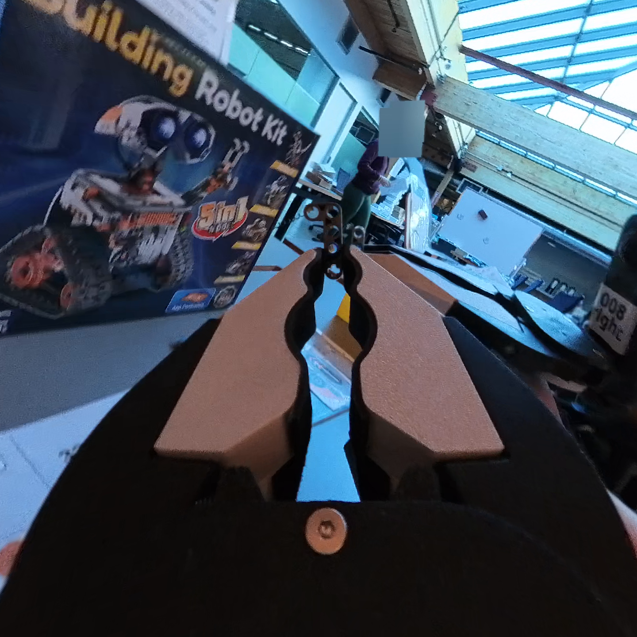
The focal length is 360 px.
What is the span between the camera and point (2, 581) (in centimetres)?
15.4

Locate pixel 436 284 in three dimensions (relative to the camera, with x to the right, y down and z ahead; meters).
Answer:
(0.067, -0.021, 0.194)

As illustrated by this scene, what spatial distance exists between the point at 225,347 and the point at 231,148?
0.245 metres

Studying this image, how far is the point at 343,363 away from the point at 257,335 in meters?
0.373

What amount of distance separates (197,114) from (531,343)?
25.7 centimetres

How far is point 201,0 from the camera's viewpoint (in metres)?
0.328

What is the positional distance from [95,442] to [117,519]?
17 mm

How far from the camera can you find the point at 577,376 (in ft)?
0.605

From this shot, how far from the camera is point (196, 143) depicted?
0.254 meters

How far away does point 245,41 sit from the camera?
13.811ft

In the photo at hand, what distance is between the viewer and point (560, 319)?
0.226m

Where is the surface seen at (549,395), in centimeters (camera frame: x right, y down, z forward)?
(13.8, 4.4, 21.0)

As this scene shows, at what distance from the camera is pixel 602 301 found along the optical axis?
21.4 cm

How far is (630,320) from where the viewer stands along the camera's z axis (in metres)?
0.191

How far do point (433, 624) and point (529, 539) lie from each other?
0.058 ft

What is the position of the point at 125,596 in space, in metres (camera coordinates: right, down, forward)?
(-0.024, 0.034, 0.050)

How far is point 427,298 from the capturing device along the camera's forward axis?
0.197 metres
